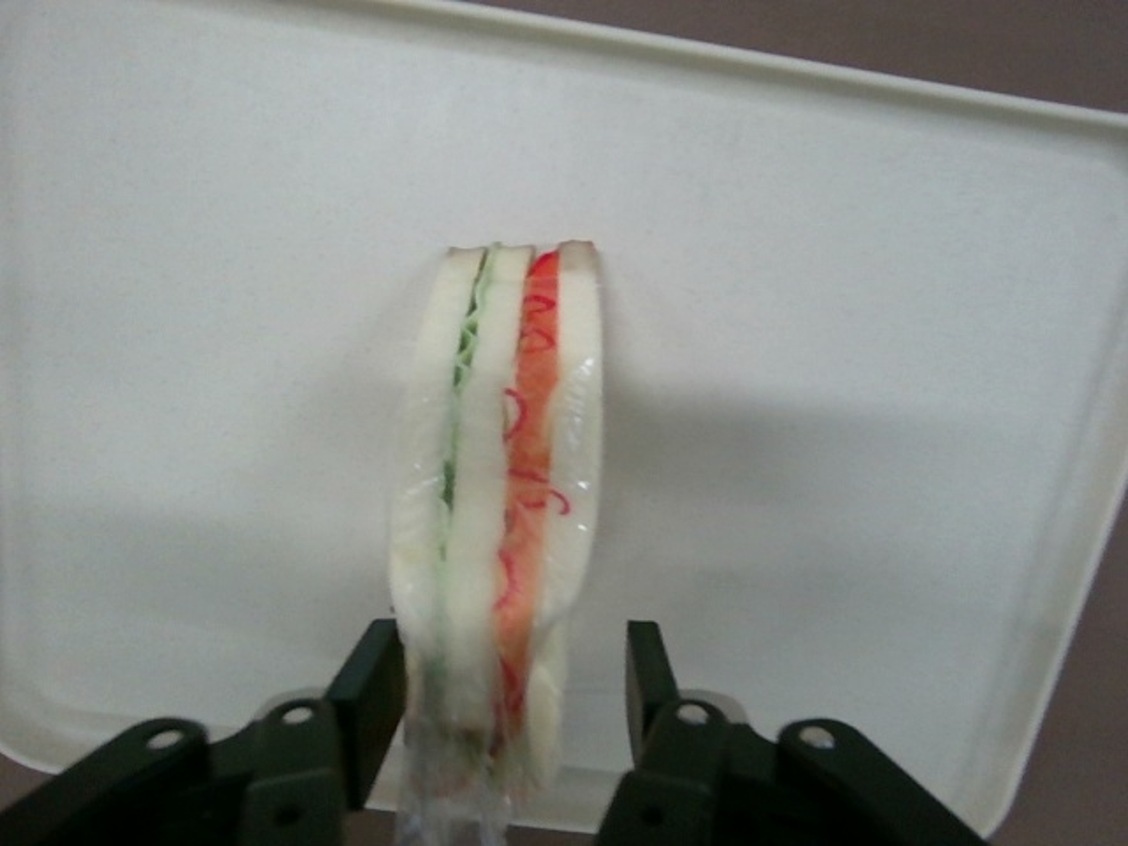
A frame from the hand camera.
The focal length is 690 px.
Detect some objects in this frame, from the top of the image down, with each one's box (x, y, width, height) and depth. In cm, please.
- white plastic tray: [0, 0, 1128, 832], 22.1 cm
- wrapped sandwich: [390, 241, 211, 603], 16.9 cm

